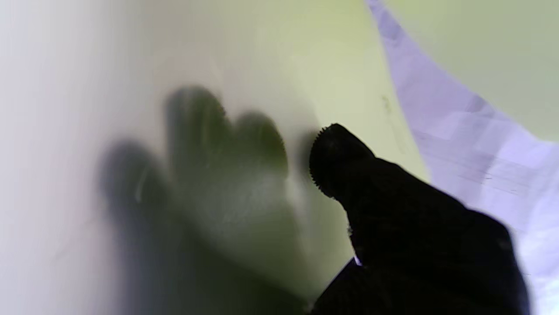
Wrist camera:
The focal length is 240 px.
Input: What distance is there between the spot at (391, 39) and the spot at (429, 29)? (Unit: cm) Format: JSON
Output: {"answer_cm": 5.6}
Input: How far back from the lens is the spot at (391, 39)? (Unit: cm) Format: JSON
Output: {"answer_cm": 37.8}
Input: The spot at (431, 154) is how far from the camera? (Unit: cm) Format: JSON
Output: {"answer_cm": 41.7}
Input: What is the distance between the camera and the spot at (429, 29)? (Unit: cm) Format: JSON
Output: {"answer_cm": 36.6}
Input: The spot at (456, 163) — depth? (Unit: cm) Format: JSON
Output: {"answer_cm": 41.6}
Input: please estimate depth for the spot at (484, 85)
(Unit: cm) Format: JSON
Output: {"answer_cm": 37.8}
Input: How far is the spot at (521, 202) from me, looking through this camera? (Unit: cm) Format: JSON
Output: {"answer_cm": 42.6}
